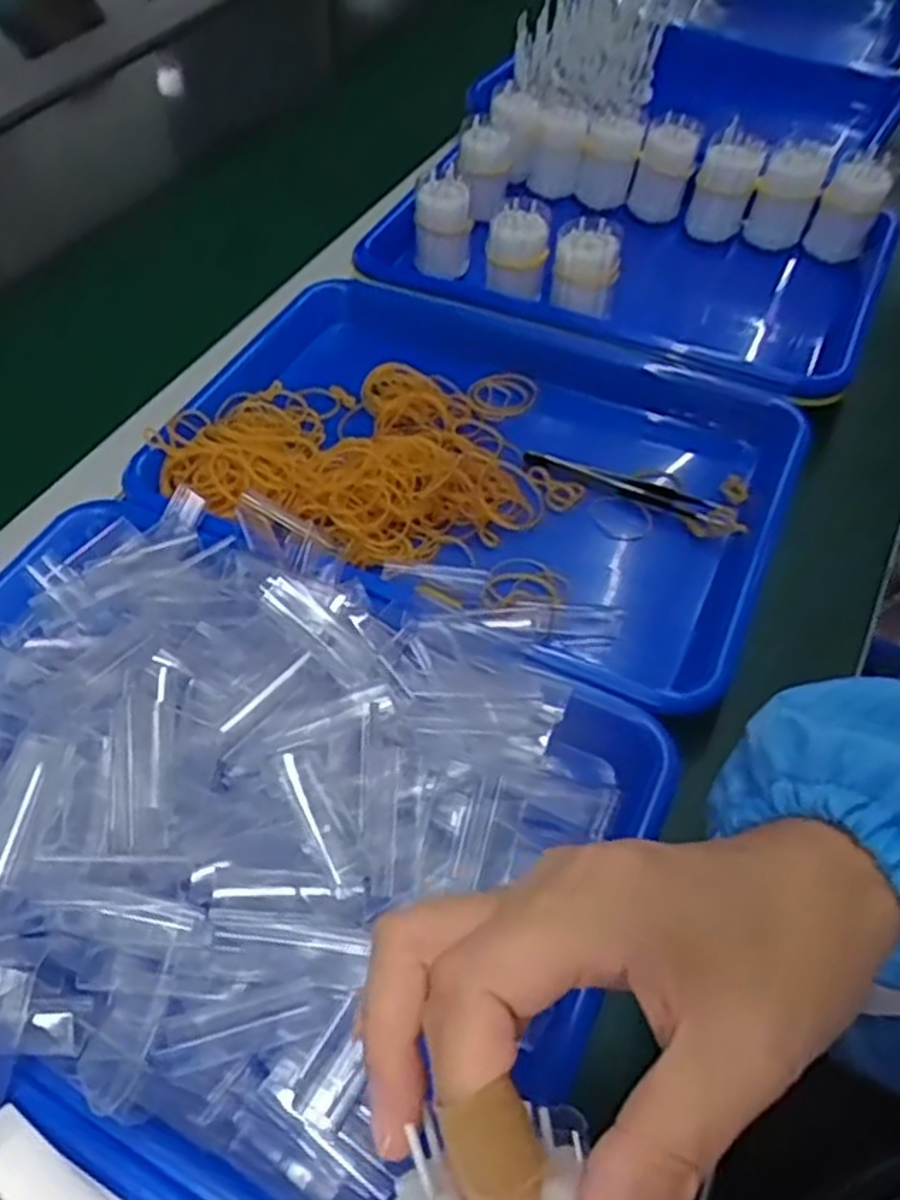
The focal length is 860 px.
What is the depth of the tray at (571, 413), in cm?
51.7
